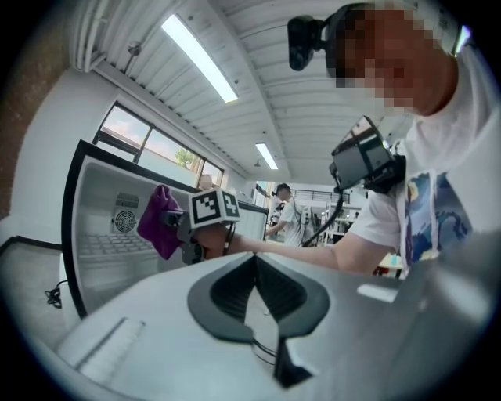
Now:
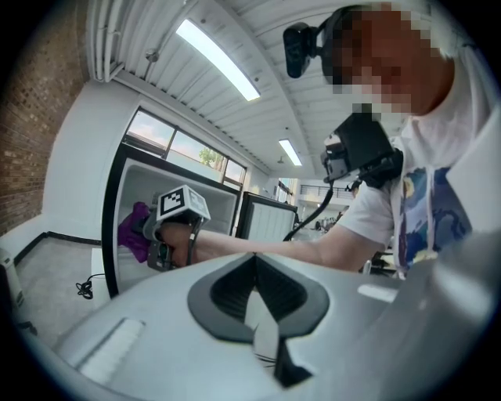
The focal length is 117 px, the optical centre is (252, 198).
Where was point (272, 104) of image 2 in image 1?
[250, 107]
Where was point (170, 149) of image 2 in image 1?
[144, 148]
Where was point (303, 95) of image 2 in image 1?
[280, 101]
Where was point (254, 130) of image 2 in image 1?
[231, 132]
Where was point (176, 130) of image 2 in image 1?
[152, 128]
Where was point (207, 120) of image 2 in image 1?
[185, 119]
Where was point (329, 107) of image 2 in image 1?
[305, 113]
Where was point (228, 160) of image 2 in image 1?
[204, 162]
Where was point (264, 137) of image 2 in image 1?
[241, 140]
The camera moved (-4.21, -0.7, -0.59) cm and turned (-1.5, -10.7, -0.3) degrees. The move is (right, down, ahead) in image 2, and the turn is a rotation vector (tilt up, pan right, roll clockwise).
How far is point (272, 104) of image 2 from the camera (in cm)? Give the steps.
Same point in image 1: (250, 107)
Lens distortion: too large to triangulate
Depth by eye ≈ 164.7 cm
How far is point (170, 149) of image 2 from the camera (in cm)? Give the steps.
Same point in image 1: (144, 148)
Lens distortion: too large to triangulate
Depth by eye ≈ 221.6 cm
